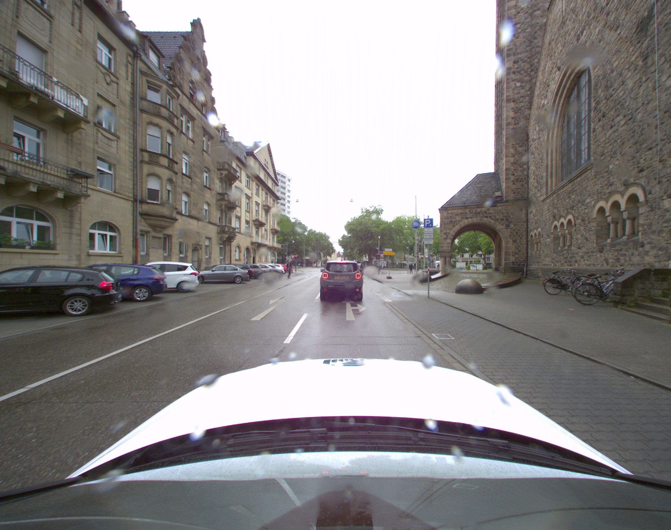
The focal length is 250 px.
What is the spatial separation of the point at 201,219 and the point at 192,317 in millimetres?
21038

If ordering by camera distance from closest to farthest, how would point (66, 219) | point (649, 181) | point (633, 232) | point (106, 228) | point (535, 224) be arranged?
point (649, 181)
point (633, 232)
point (66, 219)
point (106, 228)
point (535, 224)

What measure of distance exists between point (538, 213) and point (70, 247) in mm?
29561

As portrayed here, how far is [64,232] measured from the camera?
12.4m

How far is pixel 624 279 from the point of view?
7460 mm

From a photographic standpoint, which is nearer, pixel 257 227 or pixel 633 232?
pixel 633 232

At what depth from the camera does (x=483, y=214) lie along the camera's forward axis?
2297cm

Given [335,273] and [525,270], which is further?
[525,270]

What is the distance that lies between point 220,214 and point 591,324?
105 feet

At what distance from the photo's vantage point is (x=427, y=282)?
1917cm

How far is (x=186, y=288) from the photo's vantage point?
13.1 meters

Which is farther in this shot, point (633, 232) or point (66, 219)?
point (66, 219)

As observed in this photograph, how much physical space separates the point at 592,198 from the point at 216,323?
16198 mm

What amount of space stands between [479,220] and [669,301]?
18903 millimetres

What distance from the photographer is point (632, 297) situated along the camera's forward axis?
7.34 meters

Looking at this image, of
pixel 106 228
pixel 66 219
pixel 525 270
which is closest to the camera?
pixel 66 219

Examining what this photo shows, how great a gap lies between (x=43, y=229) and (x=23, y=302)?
891 centimetres

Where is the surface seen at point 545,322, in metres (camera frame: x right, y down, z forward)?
(5.04, 1.42, 6.17)

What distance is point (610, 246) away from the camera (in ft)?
33.4

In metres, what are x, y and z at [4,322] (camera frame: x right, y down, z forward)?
(-8.77, 1.53, 6.56)

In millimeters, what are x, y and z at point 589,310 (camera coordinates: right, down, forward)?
(7172, 1346, 7236)

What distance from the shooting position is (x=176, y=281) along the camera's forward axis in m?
12.8

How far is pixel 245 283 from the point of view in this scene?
2041 cm
